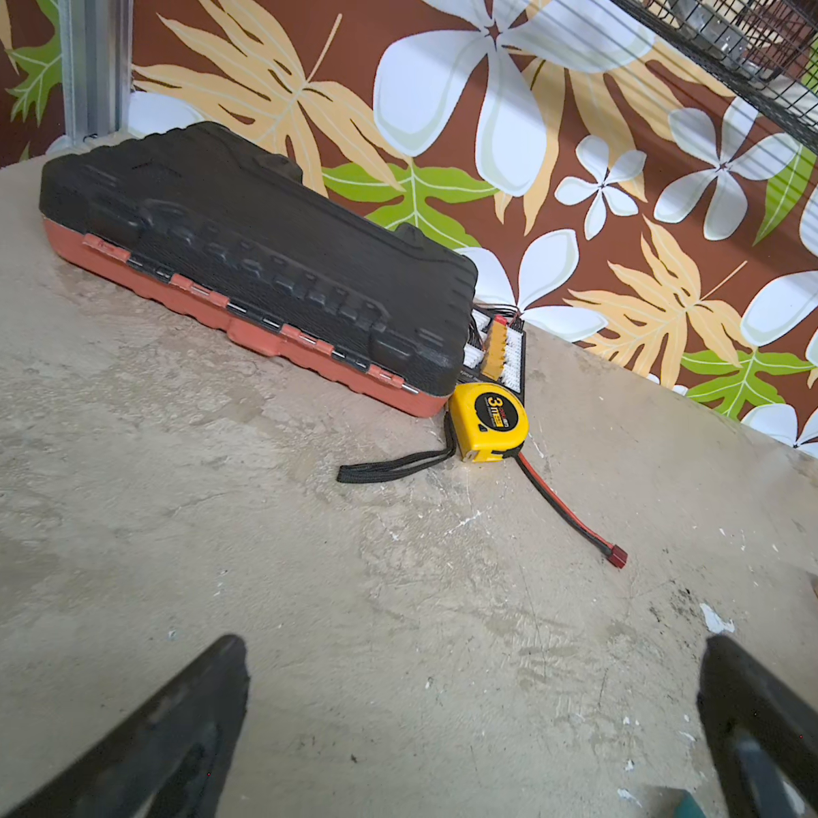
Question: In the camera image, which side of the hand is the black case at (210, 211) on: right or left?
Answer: left

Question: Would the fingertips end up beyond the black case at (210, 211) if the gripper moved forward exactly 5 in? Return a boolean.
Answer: False

